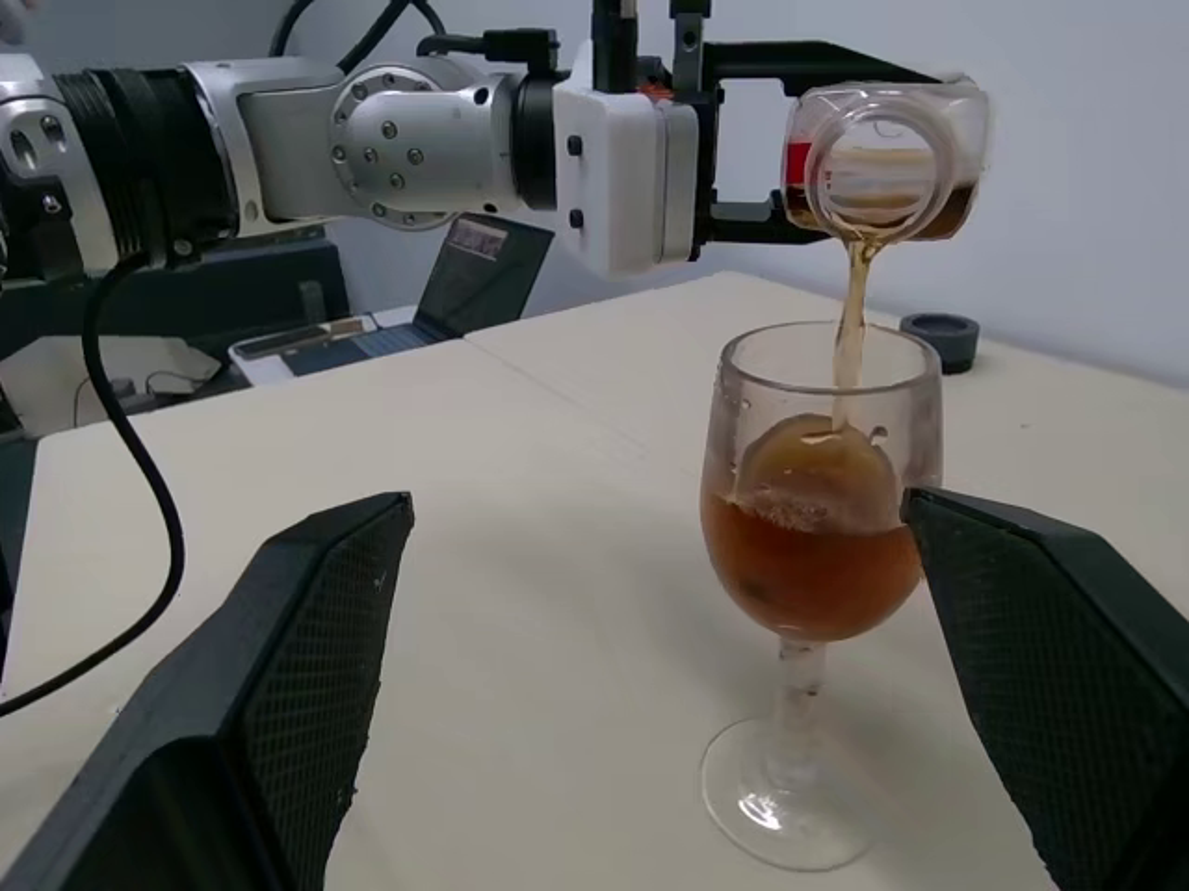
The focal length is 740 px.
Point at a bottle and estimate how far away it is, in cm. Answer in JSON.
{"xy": [885, 158], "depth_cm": 18.9}
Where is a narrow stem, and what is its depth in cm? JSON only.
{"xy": [790, 760], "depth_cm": 27.5}
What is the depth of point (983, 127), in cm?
19.5
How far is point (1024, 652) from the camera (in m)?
0.075
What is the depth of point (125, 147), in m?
0.233
